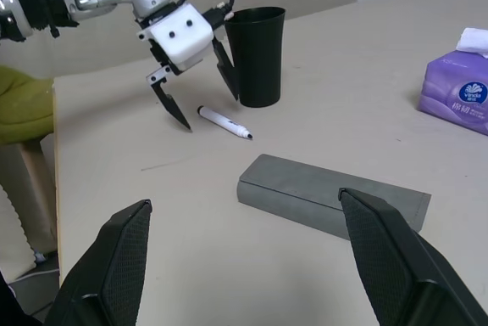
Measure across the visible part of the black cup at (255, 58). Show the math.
Actual span ≈ 13.4 cm
Edge pixels: (255, 8), (255, 107)
Span in the image = 107 - 8 = 99 px
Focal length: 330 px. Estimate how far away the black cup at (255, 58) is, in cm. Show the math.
Depth = focal length · actual span / span in the image = 330 · 13.4 / 99 = 44.7 cm
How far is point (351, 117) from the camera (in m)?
0.427
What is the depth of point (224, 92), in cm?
54.4
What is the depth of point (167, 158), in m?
0.417
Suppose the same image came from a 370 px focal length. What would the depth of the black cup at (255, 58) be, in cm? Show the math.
Depth = focal length · actual span / span in the image = 370 · 13.4 / 99 = 50.1 cm
